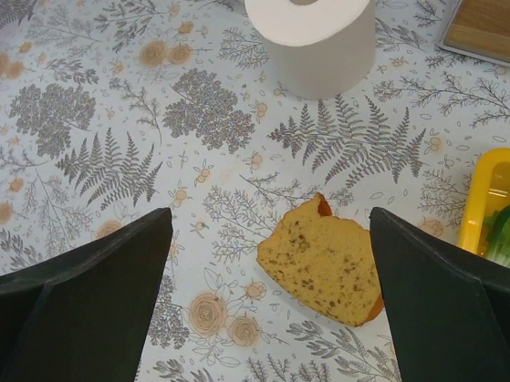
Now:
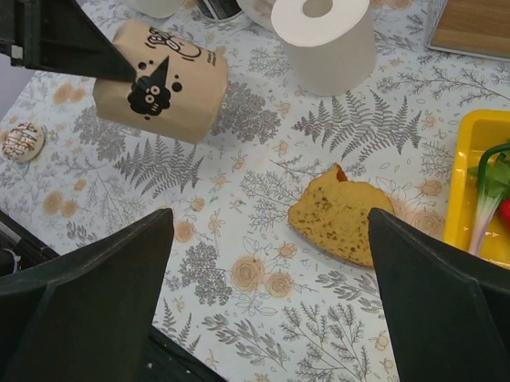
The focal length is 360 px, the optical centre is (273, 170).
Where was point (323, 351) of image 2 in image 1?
out of view
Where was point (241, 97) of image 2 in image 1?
[209, 90]
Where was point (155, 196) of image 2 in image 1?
[104, 207]
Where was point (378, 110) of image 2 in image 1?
[373, 123]
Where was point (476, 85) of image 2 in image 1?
[495, 101]
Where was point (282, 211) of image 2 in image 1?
[251, 240]
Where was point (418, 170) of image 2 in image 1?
[416, 204]
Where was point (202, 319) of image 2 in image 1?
[153, 363]
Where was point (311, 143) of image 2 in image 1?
[290, 158]
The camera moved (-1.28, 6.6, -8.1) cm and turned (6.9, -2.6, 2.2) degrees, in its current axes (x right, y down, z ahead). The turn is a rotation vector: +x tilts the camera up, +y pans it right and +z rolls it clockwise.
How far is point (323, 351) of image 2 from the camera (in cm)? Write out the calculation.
Same point in image 1: out of view, so can't triangulate
Estimated depth: about 36.2 cm
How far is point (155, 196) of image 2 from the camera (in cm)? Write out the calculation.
Same point in image 1: (104, 207)
Lens distortion: small
Corrected for the turn = (104, 207) rotated by (-6.9, 2.6, -2.2) degrees = (123, 257)
Parallax in y = 257 - 196 = 61 px
Pixels from centre = 257 - 170 = 87 px
Depth = (focal length * move down - pixels from centre * move ahead) / parallax = (360 * 6.6 - 87 * (-8.1)) / 61 = (2376 - (-704.7)) / 61 = 3080.7 / 61 = 50.5 cm
